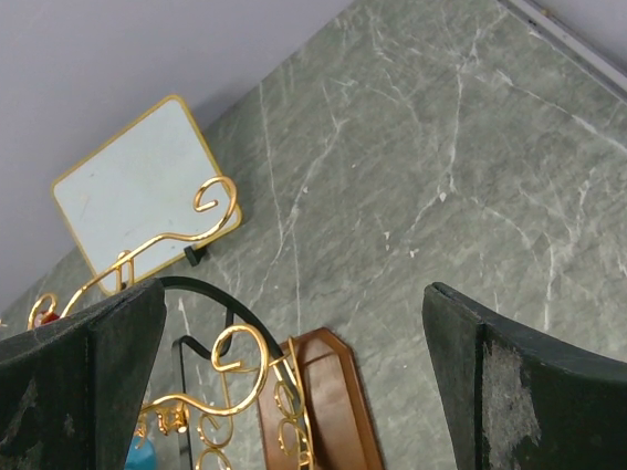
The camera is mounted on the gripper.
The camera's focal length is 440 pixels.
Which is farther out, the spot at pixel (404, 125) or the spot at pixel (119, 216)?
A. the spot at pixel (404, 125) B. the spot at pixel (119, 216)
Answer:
B
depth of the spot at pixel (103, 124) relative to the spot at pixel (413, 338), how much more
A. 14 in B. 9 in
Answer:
B
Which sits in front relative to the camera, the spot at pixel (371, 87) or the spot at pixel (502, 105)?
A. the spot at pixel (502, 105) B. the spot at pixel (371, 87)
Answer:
A
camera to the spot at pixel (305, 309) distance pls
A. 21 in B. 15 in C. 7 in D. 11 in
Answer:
A
